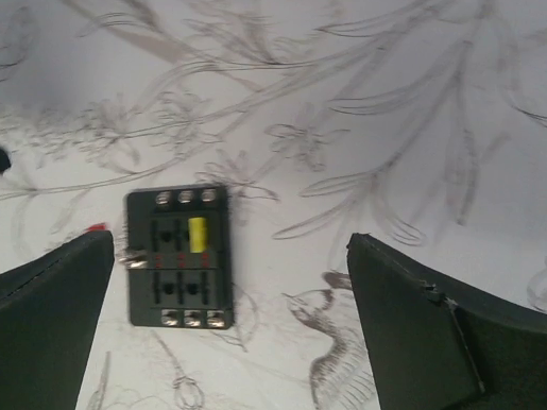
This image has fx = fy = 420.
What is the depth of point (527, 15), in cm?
21.0
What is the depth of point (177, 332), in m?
0.263
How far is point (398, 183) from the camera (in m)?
0.226
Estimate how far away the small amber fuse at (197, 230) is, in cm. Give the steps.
Real size: about 1.9 cm
Edges: (197, 218), (199, 252)
Size in the image = sqrt((199 - 197)^2 + (252 - 218)^2) = 34 px
Distance = focal length * real size / size in the image = 420 * 1.9 / 34 = 23.5 cm
